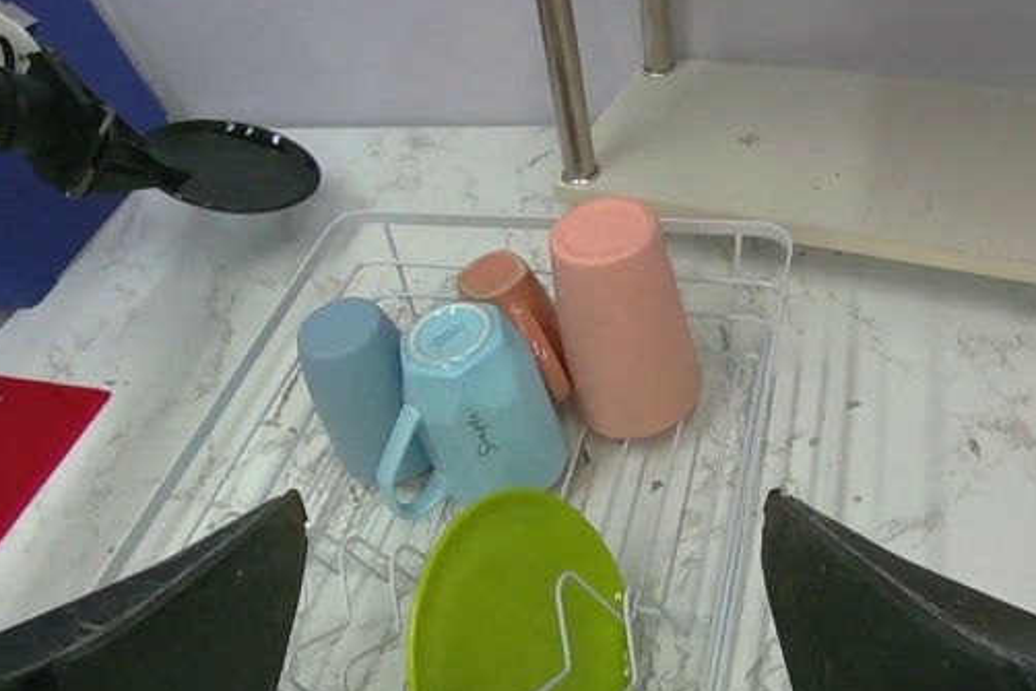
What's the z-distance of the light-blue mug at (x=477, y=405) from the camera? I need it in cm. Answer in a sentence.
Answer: Relative to the camera, the light-blue mug at (x=477, y=405) sits at a depth of 42.7 centimetres.
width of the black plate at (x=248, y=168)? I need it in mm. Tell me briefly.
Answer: The black plate at (x=248, y=168) is approximately 130 millimetres in width.
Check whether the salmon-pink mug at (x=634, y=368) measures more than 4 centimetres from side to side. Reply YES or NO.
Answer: YES.
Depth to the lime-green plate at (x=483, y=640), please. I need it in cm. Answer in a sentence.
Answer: The estimated depth of the lime-green plate at (x=483, y=640) from the camera is 36.0 centimetres.
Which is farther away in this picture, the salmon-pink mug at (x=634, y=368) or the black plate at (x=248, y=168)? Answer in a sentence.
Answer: Between the salmon-pink mug at (x=634, y=368) and the black plate at (x=248, y=168), the object deeper in the scene is the black plate.
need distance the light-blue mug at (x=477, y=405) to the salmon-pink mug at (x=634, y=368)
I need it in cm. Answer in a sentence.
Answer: The vector from the light-blue mug at (x=477, y=405) to the salmon-pink mug at (x=634, y=368) has a length of 10.0 centimetres.
